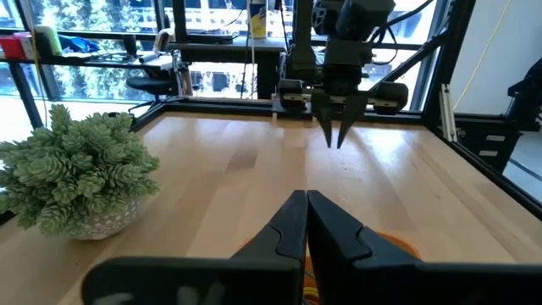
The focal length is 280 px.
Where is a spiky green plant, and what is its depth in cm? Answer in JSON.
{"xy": [76, 170], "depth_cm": 25.6}
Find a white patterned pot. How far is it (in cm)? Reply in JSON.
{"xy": [104, 224], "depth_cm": 29.5}
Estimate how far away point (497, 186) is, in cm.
46.1
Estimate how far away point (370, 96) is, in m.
0.395
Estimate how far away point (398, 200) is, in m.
0.416
